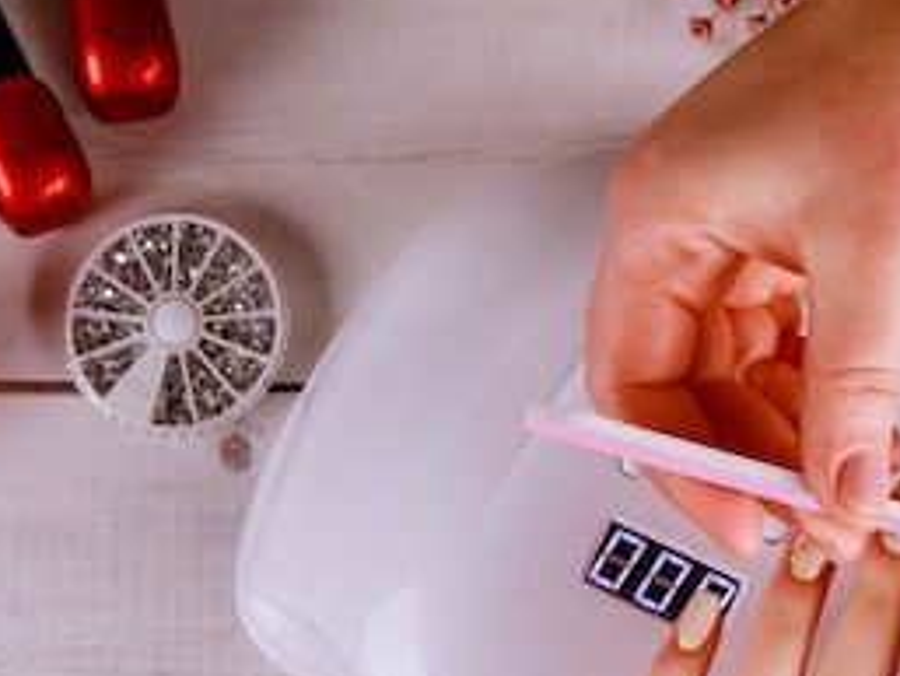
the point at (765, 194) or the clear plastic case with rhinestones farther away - the clear plastic case with rhinestones
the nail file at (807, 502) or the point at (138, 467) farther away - the point at (138, 467)
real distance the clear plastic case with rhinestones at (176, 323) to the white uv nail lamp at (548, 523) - 144 millimetres
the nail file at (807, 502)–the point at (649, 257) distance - 79 millimetres
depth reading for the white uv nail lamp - 838 millimetres
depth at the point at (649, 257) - 785 millimetres
